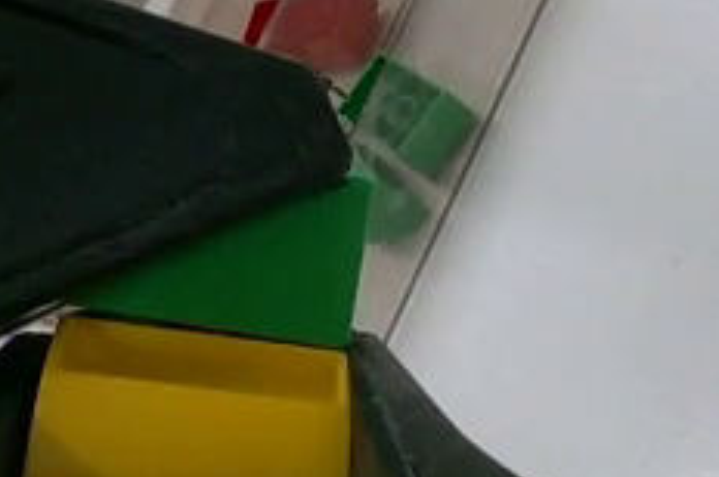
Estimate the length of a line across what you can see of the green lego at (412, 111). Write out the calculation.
Real span ≈ 2.9 cm
Opposite edges: (390, 149), (429, 82)
Apparent span = √((429 − 390)² + (149 − 82)²) = 78 px
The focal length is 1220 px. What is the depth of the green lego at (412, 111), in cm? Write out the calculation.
Depth = focal length × real span ÷ apparent span = 1220 × 2.9 ÷ 78 = 45.4 cm
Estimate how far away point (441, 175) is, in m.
0.46
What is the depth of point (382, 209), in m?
0.45
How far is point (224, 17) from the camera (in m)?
0.59
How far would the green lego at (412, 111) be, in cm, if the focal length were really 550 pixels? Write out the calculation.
Depth = focal length × real span ÷ apparent span = 550 × 2.9 ÷ 78 = 20.4 cm
